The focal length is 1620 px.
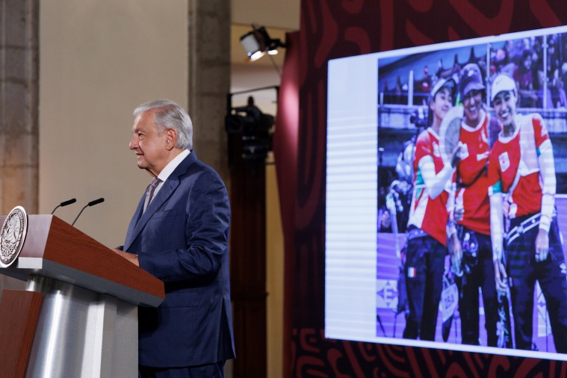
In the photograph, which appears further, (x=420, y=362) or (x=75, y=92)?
(x=75, y=92)

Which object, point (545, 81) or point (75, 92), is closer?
point (545, 81)

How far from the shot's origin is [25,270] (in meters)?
4.12

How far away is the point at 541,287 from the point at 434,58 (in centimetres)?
130

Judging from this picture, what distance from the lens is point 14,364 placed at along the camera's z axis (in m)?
4.21

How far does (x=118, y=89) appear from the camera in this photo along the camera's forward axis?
1194 centimetres

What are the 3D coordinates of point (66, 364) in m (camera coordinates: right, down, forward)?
(-0.58, 0.47, 4.33)

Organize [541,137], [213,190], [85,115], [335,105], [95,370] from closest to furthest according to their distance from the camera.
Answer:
[95,370]
[213,190]
[541,137]
[335,105]
[85,115]

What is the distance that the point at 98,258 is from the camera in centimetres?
423

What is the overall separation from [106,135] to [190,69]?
961 millimetres

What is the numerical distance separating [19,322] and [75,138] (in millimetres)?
8105

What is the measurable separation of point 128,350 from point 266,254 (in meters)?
10.5

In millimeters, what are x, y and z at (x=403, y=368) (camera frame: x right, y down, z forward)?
(571, 858, 7754)

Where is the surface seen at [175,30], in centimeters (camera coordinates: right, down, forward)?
(-77, -114, 1161)

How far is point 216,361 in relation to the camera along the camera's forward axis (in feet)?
17.1

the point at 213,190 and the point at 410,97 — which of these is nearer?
the point at 213,190

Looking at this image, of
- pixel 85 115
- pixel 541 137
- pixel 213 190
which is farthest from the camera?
pixel 85 115

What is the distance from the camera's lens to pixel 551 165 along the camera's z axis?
6.69 metres

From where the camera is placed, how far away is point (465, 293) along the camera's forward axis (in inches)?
283

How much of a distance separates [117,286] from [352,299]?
3.62m

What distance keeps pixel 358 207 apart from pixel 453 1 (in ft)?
3.64

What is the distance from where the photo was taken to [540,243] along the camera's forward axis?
6.75 m

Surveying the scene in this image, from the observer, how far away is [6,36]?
1242cm
